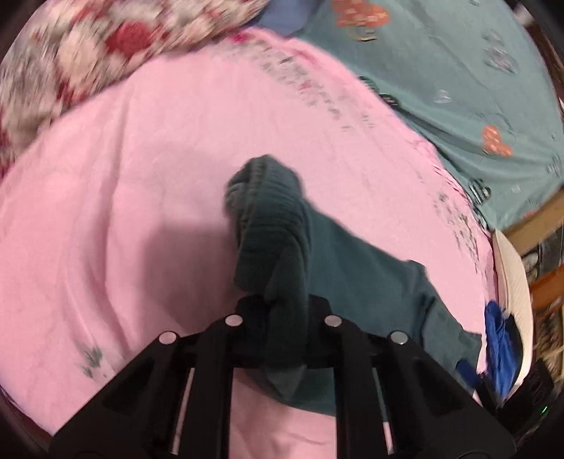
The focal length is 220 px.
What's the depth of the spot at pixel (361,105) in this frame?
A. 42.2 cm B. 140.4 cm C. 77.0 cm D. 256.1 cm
A

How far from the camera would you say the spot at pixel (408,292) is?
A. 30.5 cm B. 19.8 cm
B

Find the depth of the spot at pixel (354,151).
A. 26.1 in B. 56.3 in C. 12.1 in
C

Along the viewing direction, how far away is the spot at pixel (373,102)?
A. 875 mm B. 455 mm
B

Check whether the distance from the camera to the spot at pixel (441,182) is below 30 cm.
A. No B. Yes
A

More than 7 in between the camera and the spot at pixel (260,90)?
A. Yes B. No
A

